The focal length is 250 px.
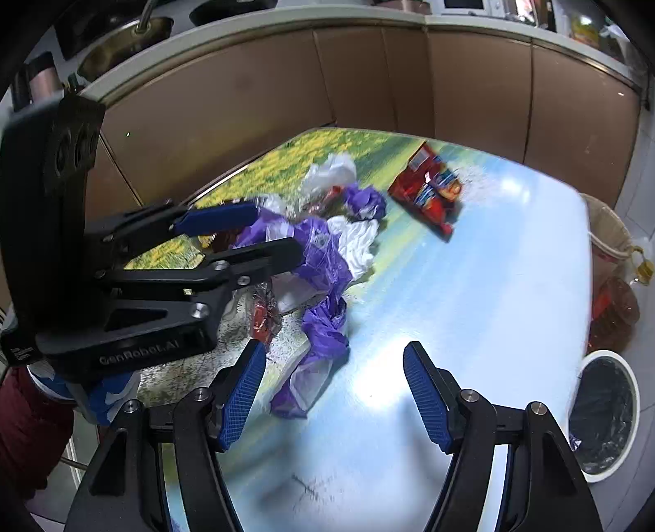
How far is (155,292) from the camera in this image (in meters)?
0.09

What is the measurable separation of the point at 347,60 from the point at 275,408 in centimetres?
83.9

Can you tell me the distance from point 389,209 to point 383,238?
0.05m

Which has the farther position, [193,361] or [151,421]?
[193,361]

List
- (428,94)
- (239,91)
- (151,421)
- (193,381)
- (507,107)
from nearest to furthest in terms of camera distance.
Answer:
1. (151,421)
2. (193,381)
3. (239,91)
4. (507,107)
5. (428,94)

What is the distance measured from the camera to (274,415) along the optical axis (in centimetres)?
15.5

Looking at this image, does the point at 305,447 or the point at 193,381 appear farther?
the point at 193,381

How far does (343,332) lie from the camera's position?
175mm

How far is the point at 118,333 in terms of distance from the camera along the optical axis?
6.4cm

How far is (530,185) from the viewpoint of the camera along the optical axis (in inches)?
10.15

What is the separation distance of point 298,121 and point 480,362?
0.68m

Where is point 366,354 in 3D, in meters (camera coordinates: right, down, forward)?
(0.028, 0.064, 0.174)

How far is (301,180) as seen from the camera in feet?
1.24

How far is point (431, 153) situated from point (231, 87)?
490mm

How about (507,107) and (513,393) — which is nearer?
(513,393)

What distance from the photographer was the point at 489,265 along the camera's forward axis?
0.20m

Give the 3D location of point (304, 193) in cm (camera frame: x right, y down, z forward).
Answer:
(-2.7, -8.7, 29.5)

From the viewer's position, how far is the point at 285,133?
0.60 m

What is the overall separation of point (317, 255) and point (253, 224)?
5.3 cm

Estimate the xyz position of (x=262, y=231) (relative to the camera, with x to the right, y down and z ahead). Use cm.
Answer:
(-5.0, -2.7, 19.1)

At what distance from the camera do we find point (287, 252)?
0.13 meters

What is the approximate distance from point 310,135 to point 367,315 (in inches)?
18.65

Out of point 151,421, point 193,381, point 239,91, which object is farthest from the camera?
point 239,91
